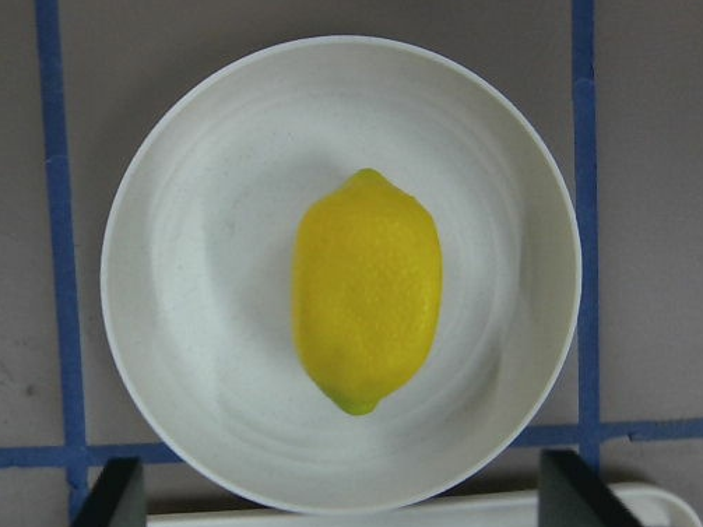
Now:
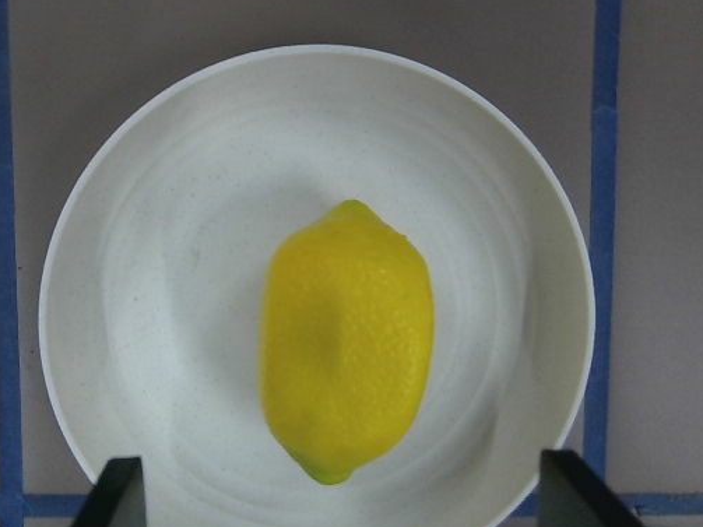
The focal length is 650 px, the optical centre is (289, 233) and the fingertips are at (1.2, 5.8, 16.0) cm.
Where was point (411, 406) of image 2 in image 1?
[426, 338]
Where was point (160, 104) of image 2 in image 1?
[196, 95]
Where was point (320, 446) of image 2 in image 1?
[349, 378]
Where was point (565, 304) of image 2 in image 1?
[556, 253]
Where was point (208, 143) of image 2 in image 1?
[239, 127]
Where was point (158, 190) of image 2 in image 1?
[196, 171]
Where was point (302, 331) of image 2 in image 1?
[331, 278]
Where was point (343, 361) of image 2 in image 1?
[367, 302]
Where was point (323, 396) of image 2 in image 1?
[351, 333]
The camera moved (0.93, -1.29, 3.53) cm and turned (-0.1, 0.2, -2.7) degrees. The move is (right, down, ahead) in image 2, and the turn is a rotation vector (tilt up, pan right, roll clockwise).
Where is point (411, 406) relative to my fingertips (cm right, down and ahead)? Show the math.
Match in image 1: (426, 338)
Lens distortion: small
Without the rotation = (426, 338) rotated by (0.1, -0.2, 2.7) degrees = (419, 343)
Shift in y = 343 - 406 = -63 px
Pixels from centre = 343 - 233 = 110 px
Depth = (focal length * move down - pixels from centre * move ahead) / shift = (650 * (-1.29) - 110 * 3.53) / (-63) = (-838.5 - 388.3) / (-63) = -1226.8 / (-63) = 19.5 cm
Right of the camera = (x - centre x) * depth / focal length = (411 - 289) * 19.5 / 650 = 3.7 cm
Down from the camera = (y - centre y) * depth / focal length = (406 - 233) * 19.5 / 650 = 5.2 cm
Offset = (right, down, depth) - fingertips = (3.7, 5.2, 19.5) - (1.2, 5.8, 16.0) = (2.5, -0.6, 3.5) cm
Would the fingertips close on that exact spot? no
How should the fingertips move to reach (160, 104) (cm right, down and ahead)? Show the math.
Match in image 1: (196, 95)
Lens distortion: small
Without the rotation = (196, 95) rotated by (0.1, -0.2, 2.7) degrees = (200, 89)
Shift in x = 200 - 160 = 40 px
Pixels from centre = 200 - 289 = -89 px
Depth = (focal length * move right - pixels from centre * move ahead) / shift = (650 * 0.93 - (-89) * 3.53) / 40 = (604.5 - (-314.17)) / 40 = 918.67 / 40 = 23.0 cm
Right of the camera = (x - centre x) * depth / focal length = (160 - 289) * 23.0 / 650 = -4.6 cm
Down from the camera = (y - centre y) * depth / focal length = (104 - 233) * 23.0 / 650 = -4.6 cm
Offset = (right, down, depth) - fingertips = (-4.6, -4.6, 23.0) - (1.2, 5.8, 16.0) = (-5.8, -10.4, 7.0) cm
Would the fingertips close on that exact spot? no
